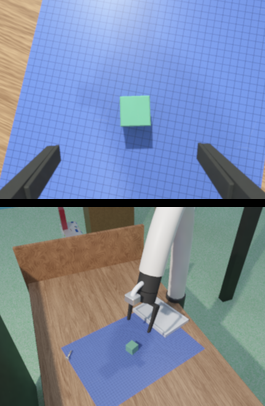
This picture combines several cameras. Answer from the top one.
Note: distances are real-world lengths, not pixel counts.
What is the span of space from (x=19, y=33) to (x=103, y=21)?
0.370 feet

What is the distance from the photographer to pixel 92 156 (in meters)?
0.228

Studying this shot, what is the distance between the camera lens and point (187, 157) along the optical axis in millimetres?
227

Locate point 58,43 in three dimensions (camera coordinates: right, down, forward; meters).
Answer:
(-0.097, -0.074, 0.241)

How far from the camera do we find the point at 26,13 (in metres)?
0.246

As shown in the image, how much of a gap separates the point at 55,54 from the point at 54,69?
2.1 cm

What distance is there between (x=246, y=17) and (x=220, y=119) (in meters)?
0.136

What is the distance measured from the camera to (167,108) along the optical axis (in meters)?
0.232

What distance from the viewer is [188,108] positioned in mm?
232

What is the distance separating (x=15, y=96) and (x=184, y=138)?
0.221 meters

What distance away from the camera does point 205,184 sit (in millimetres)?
224

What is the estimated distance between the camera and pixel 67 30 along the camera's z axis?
0.242 meters

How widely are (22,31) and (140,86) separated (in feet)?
0.568

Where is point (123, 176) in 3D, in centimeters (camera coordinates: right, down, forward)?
(-1.1, 9.4, 22.6)

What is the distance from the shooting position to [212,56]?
237mm

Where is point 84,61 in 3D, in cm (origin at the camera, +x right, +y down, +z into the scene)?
(-6.1, -4.9, 23.8)

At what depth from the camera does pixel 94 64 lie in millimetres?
238
